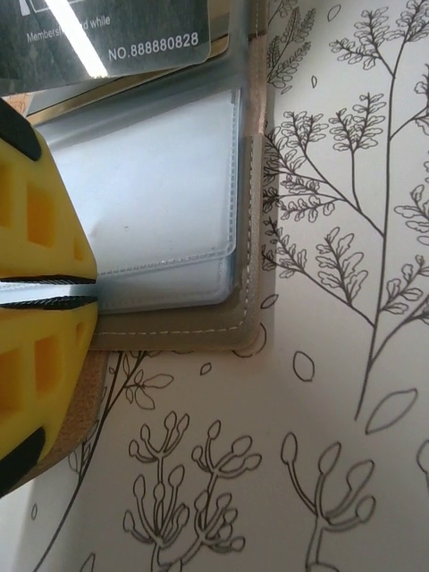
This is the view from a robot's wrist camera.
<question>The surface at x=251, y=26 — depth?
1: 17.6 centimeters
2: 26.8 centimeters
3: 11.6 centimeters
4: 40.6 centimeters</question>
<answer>3</answer>
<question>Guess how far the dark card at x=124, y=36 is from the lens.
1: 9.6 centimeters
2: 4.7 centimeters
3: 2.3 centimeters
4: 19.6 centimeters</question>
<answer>1</answer>
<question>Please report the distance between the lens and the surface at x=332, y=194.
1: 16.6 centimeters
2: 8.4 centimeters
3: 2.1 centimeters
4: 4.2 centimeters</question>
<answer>2</answer>
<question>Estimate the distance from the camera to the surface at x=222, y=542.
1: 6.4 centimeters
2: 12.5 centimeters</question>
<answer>1</answer>
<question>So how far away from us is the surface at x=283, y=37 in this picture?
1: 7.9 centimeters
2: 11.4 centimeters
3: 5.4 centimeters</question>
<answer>2</answer>
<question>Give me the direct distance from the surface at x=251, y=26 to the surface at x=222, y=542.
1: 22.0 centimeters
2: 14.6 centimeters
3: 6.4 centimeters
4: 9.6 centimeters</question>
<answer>2</answer>
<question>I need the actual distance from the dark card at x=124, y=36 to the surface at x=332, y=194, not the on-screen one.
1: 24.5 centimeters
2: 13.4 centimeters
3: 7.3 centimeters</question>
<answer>3</answer>
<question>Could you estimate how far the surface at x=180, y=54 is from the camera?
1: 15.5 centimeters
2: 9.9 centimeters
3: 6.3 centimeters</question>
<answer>2</answer>
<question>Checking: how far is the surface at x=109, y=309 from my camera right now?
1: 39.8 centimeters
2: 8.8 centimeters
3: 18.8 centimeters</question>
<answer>2</answer>
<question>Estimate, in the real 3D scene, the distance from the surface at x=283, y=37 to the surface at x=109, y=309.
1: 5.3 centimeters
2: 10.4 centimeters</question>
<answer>2</answer>
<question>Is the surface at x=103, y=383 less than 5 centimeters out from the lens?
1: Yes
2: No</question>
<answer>2</answer>
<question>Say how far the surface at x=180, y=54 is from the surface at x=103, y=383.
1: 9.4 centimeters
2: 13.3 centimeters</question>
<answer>1</answer>
